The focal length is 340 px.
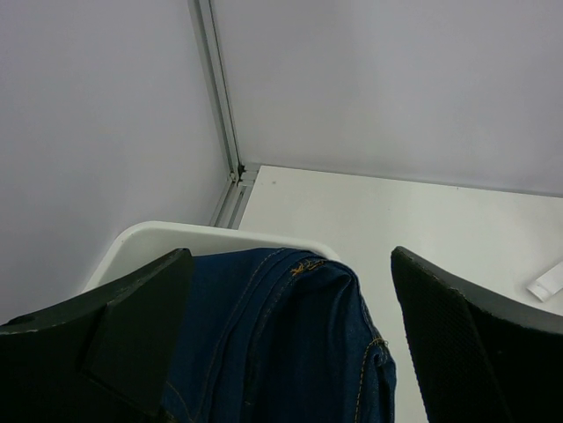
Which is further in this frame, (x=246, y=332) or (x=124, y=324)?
(x=246, y=332)

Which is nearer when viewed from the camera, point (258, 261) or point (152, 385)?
point (152, 385)

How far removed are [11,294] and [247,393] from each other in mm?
221

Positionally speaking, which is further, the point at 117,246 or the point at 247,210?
the point at 247,210

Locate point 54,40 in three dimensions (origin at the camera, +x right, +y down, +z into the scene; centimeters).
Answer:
(-20.3, -15.0, 29.7)

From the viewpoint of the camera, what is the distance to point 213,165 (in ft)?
2.228

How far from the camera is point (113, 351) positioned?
8.6cm

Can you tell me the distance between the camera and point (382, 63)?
0.549m

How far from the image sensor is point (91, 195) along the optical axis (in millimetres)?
371

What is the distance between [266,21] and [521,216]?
559mm

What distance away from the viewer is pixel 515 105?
0.556 meters

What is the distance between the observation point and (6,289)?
0.286 m

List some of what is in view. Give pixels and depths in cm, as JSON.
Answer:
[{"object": "denim trousers", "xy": [273, 352], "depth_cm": 30.3}, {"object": "basket", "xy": [176, 233], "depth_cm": 42.7}]

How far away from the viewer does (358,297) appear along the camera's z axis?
0.872 feet

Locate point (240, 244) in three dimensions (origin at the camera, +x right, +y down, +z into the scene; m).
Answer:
(-0.055, 0.039, 0.416)

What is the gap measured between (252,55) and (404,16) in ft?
0.805

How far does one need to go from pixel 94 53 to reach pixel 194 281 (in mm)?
254

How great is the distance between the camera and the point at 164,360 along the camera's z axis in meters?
0.119
